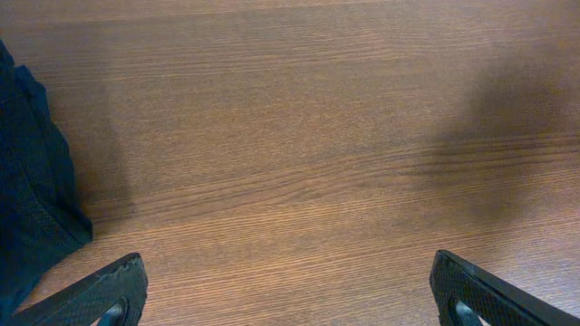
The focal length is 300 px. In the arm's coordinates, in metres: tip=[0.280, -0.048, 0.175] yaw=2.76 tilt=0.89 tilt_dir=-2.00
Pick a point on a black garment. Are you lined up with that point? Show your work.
Black garment: at (45, 225)
Spot straight below the gripper: (277, 287)
Offset right in the picture ~ -0.178 m
Offset up in the picture ~ 0.038 m
Picture right, in the arm's axes = (cos(yaw), sin(yaw)) = (cos(2.76), sin(2.76)) = (-0.928, 0.372)
Picture up, in the arm's axes = (-sin(yaw), cos(yaw)) = (-0.372, -0.928)
Move = offset right * picture right + offset up * picture up = -0.178 * (-0.928, 0.372) + 0.038 * (-0.372, -0.928) = (0.151, -0.101) m
Target = tip + move = (0.280, -0.048) + (0.151, -0.101) = (0.431, -0.149) m
Distance to move = sqrt(0.151**2 + (-0.101)**2) = 0.182 m
Lined up (within 0.02 m)? 0.182 >= 0.02, so no
